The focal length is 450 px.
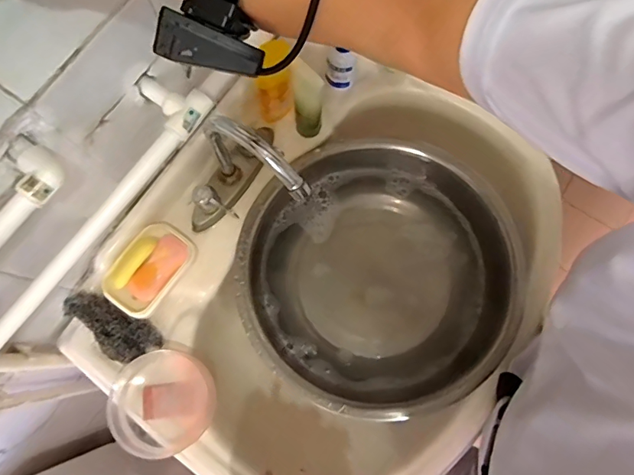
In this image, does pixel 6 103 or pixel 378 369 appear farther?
pixel 378 369

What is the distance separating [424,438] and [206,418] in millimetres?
290

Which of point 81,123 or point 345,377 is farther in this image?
point 345,377

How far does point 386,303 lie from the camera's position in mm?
689

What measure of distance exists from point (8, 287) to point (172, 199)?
0.743ft

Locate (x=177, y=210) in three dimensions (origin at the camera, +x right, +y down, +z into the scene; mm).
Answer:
(-202, -39, 653)

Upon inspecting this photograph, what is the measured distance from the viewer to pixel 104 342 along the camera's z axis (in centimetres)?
57.3

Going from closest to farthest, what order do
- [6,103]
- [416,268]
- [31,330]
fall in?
[6,103] < [31,330] < [416,268]

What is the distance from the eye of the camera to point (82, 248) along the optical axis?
1.862 ft

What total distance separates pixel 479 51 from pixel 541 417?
0.268 metres

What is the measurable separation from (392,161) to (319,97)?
0.201m

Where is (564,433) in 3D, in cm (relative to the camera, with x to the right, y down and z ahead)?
(16.4, 13.0, 30.7)

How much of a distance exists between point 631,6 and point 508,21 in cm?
4.9

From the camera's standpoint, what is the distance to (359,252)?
2.294ft

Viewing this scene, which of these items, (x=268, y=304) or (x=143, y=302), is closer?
(x=143, y=302)

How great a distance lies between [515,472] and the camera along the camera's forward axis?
0.366 metres

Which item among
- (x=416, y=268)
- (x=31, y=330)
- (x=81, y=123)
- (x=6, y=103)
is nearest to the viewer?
(x=6, y=103)

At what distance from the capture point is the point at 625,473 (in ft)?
0.782

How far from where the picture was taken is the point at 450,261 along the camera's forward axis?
0.675m

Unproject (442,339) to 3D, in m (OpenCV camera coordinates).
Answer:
(0.179, 0.146, 0.655)

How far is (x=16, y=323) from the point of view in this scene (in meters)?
0.502

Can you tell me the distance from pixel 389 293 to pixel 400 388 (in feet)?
0.450

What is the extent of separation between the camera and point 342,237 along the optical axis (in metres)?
0.699
